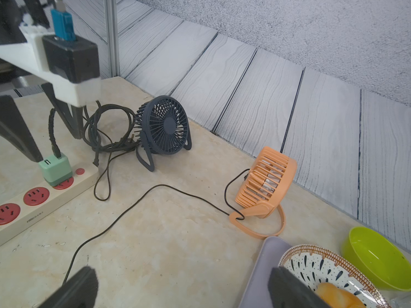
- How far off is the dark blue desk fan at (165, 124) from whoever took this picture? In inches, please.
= 16.3
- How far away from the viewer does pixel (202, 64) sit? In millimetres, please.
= 563
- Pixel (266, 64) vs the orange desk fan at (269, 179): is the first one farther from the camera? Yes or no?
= Yes
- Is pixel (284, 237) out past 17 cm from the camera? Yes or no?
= Yes
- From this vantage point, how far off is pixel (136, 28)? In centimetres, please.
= 61.7
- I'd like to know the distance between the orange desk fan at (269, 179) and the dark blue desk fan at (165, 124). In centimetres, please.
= 23.8
